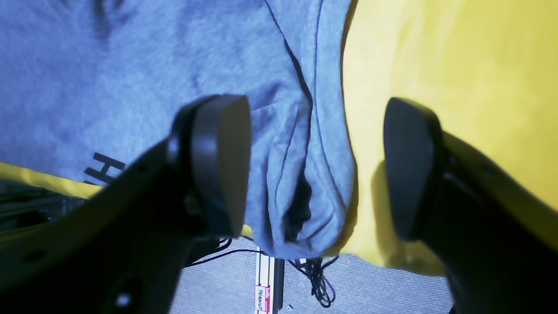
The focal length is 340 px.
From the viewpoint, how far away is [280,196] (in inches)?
9.26

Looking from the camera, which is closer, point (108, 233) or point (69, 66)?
point (108, 233)

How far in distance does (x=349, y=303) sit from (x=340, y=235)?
83.7 centimetres

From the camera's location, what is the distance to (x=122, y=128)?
0.967 feet

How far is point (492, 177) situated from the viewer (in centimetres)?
7.0

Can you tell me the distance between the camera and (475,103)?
0.196 m

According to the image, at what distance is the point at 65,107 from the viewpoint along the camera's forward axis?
12.43 inches

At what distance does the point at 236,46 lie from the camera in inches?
9.91

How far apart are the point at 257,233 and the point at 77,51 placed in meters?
0.224

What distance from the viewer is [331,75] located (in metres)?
0.226

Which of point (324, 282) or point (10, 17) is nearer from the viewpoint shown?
point (10, 17)

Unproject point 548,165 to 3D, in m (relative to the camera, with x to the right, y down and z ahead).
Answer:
(0.155, 0.005, 0.181)

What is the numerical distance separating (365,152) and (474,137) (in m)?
0.068

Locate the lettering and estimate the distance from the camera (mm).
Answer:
[104, 167], 302 mm

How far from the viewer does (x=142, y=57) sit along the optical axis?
0.927ft

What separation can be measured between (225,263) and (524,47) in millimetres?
1048

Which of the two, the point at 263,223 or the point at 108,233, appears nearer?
the point at 108,233

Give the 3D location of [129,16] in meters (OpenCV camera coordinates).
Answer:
(-0.121, -0.115, 0.283)
